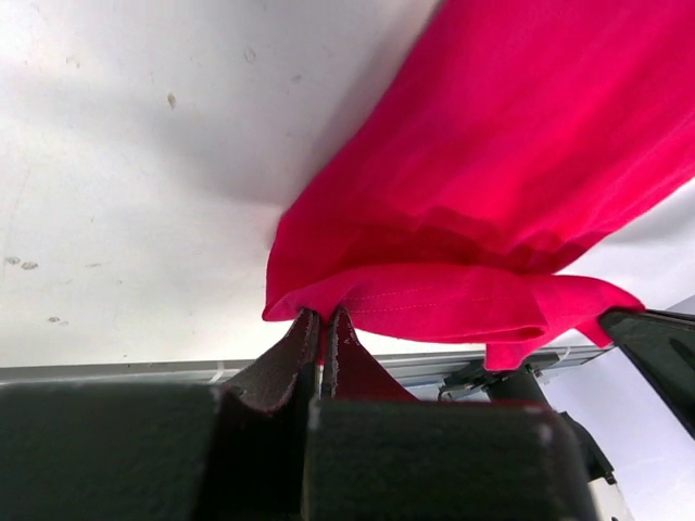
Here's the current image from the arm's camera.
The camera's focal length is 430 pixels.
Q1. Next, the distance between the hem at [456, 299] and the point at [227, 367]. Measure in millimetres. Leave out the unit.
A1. 161

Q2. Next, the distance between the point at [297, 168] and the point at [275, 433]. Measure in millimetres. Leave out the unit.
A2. 113

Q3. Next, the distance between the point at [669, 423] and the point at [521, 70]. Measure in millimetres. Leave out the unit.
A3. 739

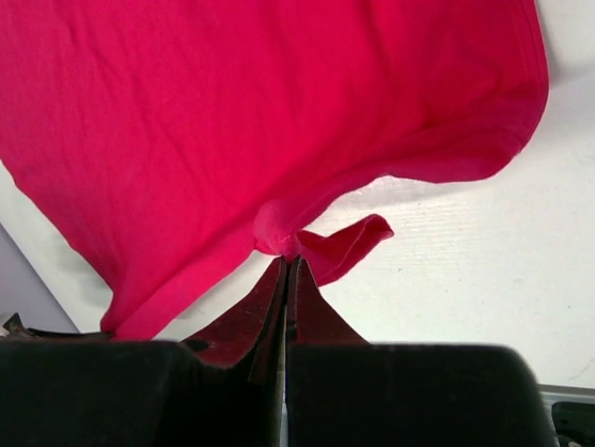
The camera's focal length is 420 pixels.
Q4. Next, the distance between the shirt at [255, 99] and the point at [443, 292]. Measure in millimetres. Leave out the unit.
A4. 242

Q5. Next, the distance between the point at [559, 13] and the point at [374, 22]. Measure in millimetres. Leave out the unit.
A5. 113

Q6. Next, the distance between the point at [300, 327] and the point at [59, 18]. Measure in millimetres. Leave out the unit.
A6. 471

